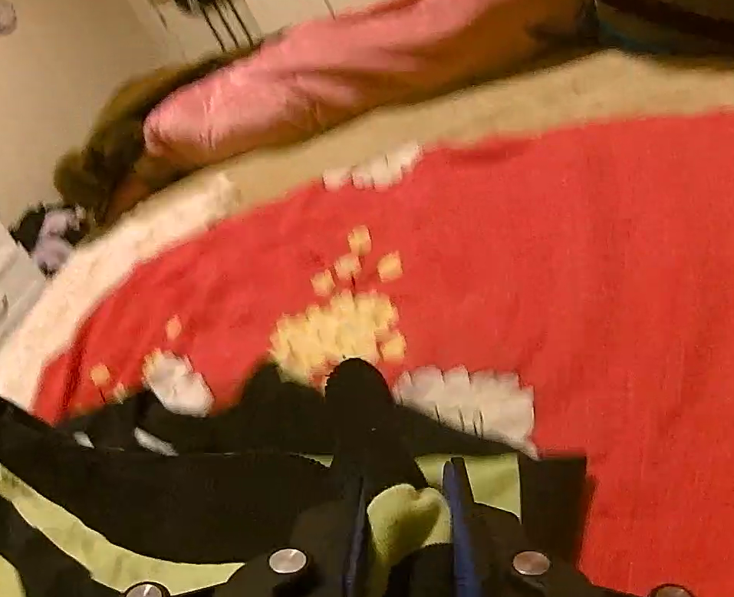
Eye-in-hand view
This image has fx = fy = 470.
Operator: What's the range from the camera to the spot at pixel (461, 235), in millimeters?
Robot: Around 285 mm.
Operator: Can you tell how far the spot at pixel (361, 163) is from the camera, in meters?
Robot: It's 0.513 m away.
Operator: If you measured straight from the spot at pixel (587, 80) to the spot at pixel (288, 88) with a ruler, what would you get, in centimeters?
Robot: roughly 43.4 cm
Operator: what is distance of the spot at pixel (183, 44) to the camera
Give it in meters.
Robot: Depth: 2.894 m.
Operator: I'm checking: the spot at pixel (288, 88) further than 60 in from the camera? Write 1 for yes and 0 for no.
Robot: 0
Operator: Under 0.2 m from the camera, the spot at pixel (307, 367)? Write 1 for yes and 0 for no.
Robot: 0
